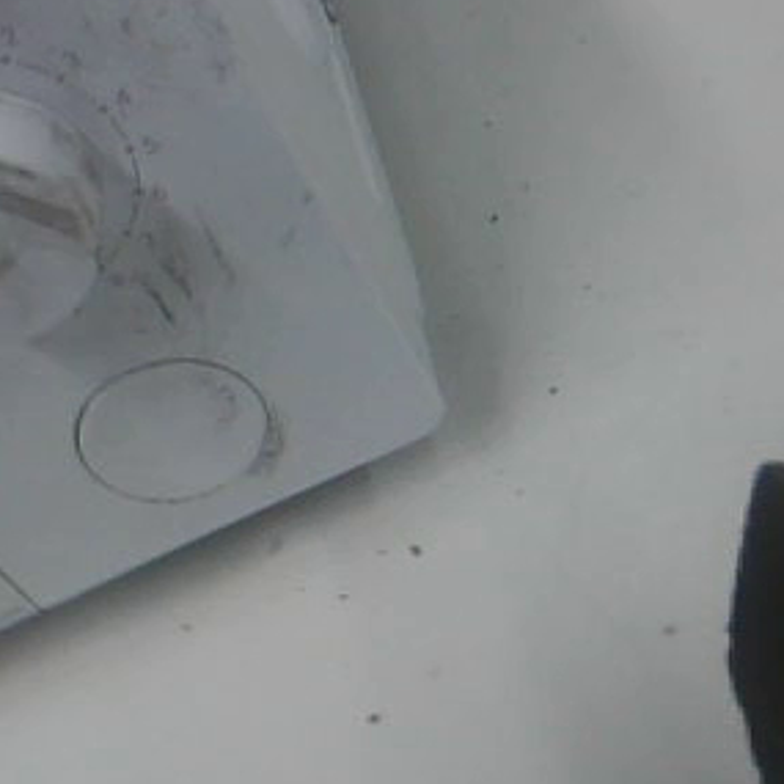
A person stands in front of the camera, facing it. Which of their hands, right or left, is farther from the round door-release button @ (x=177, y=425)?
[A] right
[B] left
B
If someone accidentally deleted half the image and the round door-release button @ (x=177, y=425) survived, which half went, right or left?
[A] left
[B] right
B
